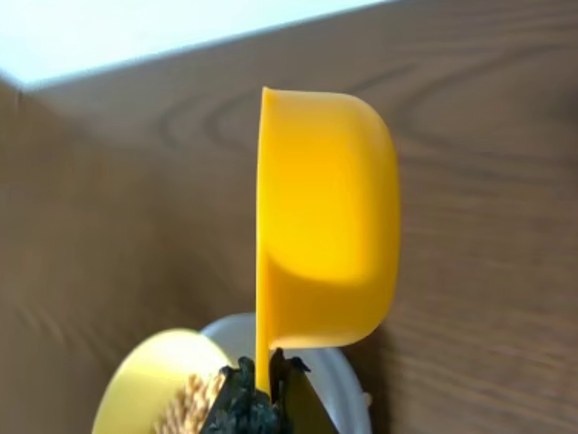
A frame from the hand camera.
**Say which is nearer to the lens: the spot at pixel (69,169) or the spot at pixel (249,166).
[1] the spot at pixel (249,166)
[2] the spot at pixel (69,169)**
1

**camera to the spot at pixel (488,420) distance pls
[1] 403mm
[2] 88mm
[3] 146mm
[4] 243mm**
4

**What is the direct line distance between the spot at pixel (293,379) and the spot at pixel (14,321)?
[1] 301mm
[2] 589mm
[3] 154mm
[4] 1152mm**
2

**For the spot at pixel (189,240) and the spot at pixel (293,379), whose distance to the camera is larger?
[1] the spot at pixel (189,240)
[2] the spot at pixel (293,379)**
1

